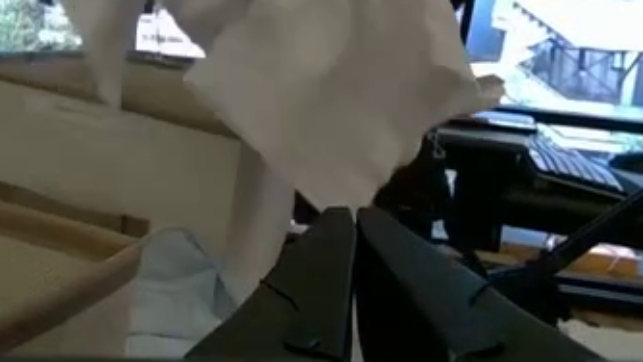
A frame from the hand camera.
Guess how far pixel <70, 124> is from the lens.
It's about 50.4 cm away.

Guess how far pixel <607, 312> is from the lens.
It's about 81.5 cm away.

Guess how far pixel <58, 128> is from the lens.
It's about 50.7 cm away.

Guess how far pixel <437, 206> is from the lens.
It's about 76.7 cm away.

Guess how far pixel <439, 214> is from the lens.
It's about 77.4 cm away.

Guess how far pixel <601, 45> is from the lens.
It's about 336.6 cm away.

